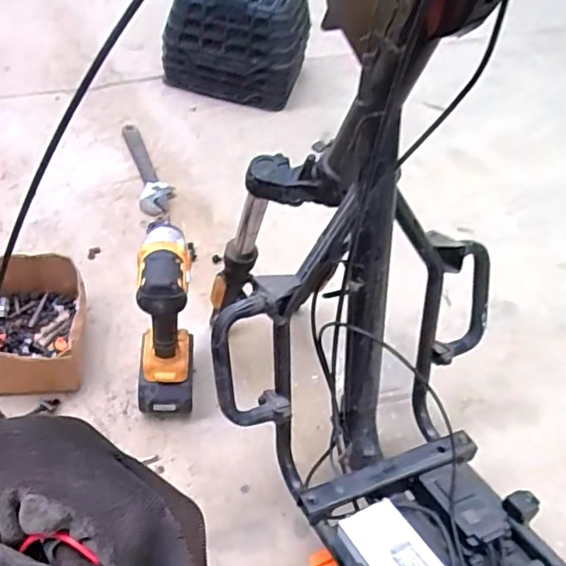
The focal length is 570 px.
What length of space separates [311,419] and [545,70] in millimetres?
1345

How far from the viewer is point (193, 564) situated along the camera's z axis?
0.534 feet

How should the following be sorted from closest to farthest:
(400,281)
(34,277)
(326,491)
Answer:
(326,491) < (34,277) < (400,281)

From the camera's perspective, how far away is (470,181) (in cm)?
129.9

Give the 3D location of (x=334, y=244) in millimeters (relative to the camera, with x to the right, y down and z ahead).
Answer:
(49, -37, 580)

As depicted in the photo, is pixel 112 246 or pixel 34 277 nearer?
pixel 34 277

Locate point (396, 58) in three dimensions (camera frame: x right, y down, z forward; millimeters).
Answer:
(88, -177, 485)

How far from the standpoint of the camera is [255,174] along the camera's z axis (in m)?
0.629

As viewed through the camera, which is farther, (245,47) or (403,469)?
(245,47)

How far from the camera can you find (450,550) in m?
0.611

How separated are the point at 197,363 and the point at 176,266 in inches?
9.84

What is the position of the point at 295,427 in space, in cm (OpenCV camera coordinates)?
(1.6, 21.1, 81.8)

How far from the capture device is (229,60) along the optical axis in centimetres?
130.8

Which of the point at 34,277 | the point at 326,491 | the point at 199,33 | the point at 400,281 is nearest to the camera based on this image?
the point at 326,491

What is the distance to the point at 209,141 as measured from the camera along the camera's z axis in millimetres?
1260

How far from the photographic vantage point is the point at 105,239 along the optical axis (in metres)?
1.003

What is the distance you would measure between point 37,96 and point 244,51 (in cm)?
48.8

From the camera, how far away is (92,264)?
38.64 inches

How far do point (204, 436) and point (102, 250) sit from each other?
407mm

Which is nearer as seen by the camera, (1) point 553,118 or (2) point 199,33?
(2) point 199,33

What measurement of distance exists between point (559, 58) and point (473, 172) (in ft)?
2.328

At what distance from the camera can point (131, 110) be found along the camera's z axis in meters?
1.304

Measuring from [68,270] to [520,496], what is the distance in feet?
2.238
